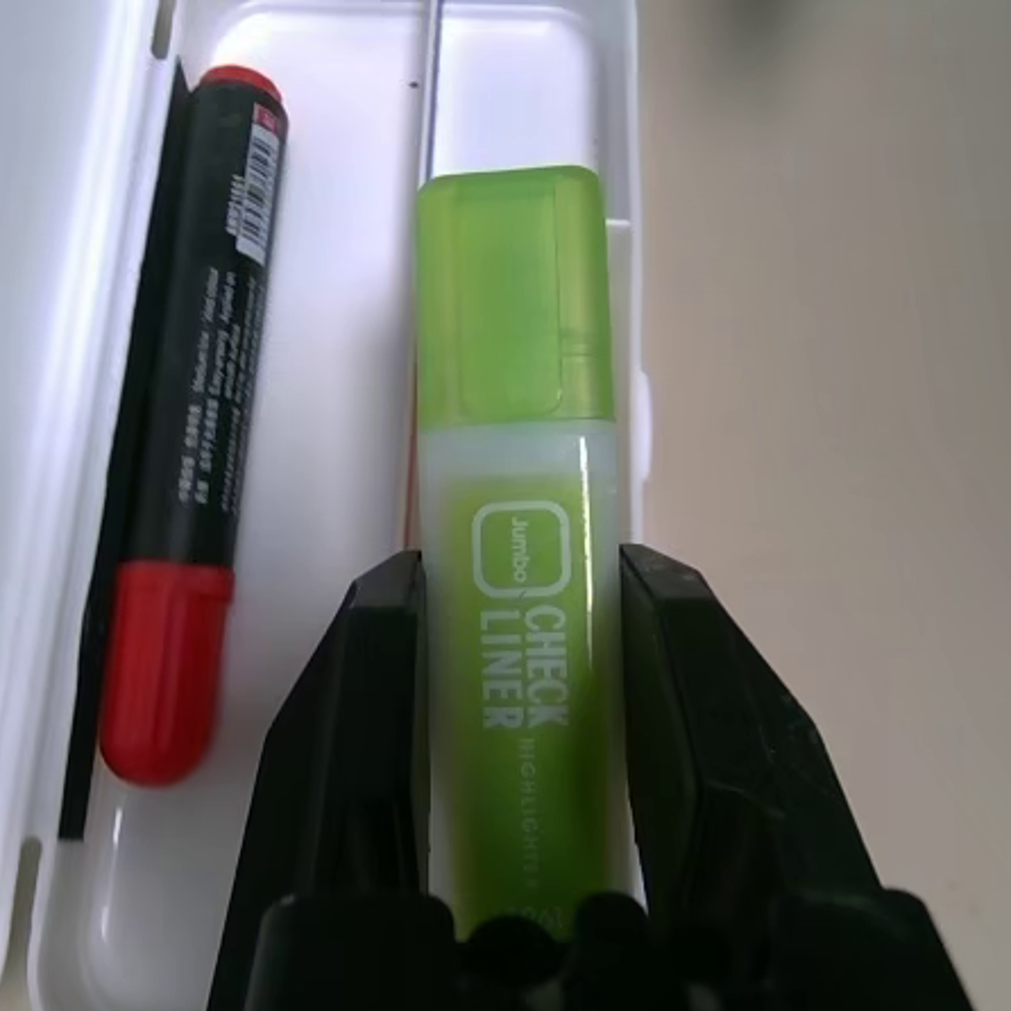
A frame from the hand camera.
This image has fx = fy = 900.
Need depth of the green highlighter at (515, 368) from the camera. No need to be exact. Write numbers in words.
one hundred eight millimetres
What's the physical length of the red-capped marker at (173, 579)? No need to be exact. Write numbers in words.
one hundred twenty-four millimetres
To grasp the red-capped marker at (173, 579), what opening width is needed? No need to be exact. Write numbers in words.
sixteen millimetres
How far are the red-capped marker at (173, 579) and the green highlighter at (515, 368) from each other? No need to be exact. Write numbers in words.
sixty-three millimetres
